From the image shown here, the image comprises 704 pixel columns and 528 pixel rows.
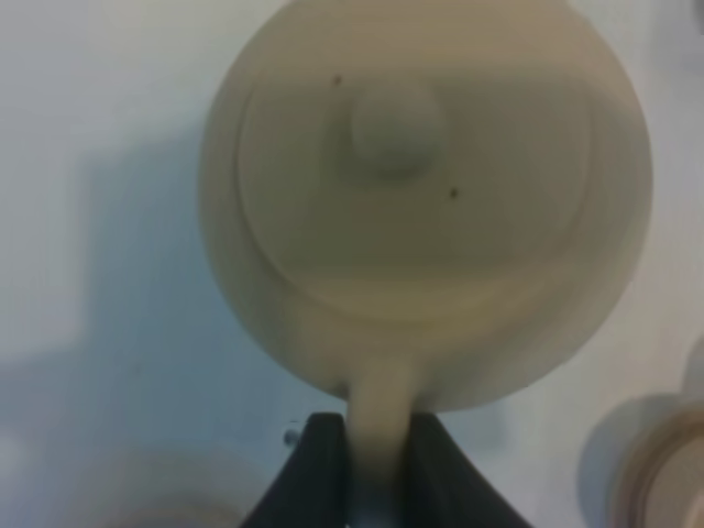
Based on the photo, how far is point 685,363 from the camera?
214 millimetres

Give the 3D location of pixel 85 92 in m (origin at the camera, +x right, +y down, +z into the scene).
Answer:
(-0.100, -0.063, 0.254)

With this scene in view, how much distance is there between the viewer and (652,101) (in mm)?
226

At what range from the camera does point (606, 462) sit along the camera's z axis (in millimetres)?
216

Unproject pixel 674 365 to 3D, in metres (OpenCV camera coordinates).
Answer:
(0.103, 0.034, 0.215)

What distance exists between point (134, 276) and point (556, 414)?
15.7cm

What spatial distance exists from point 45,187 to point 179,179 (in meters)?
0.053

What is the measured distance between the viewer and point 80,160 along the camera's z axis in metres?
0.253

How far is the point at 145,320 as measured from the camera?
0.823 ft

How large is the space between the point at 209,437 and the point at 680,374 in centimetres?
16.2

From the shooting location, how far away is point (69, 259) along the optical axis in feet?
0.836

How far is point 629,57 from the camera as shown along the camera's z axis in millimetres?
230

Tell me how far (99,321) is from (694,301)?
0.209 metres

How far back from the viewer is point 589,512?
0.215m

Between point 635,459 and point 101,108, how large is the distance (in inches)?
8.75

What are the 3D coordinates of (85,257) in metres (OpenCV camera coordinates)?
(-0.100, -0.001, 0.253)

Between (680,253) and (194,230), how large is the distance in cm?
16.7

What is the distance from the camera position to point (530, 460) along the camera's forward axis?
0.222 m
